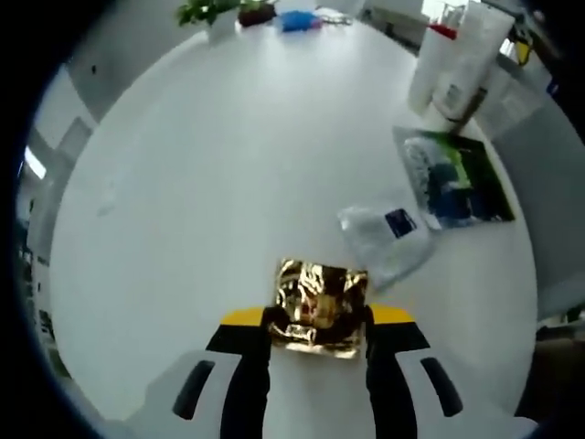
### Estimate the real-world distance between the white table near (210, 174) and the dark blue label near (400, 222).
Taking depth into account, the white table near (210, 174) and the dark blue label near (400, 222) are 17.5 cm apart.

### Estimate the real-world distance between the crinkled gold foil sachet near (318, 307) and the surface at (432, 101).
Taking depth into account, the crinkled gold foil sachet near (318, 307) and the surface at (432, 101) are 23.6 cm apart.

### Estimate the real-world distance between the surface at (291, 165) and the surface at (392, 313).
Taking depth into account, the surface at (291, 165) and the surface at (392, 313) are 13.8 cm apart.

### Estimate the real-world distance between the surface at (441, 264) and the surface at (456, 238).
Taking depth into account, the surface at (441, 264) and the surface at (456, 238) are 3.1 cm apart.

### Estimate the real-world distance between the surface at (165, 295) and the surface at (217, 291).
Taking depth into account, the surface at (165, 295) and the surface at (217, 291) are 5.6 cm apart.

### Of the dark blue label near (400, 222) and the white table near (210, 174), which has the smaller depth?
Comparing how far the dark blue label near (400, 222) and the white table near (210, 174) are from the camera, the nearer is the dark blue label.

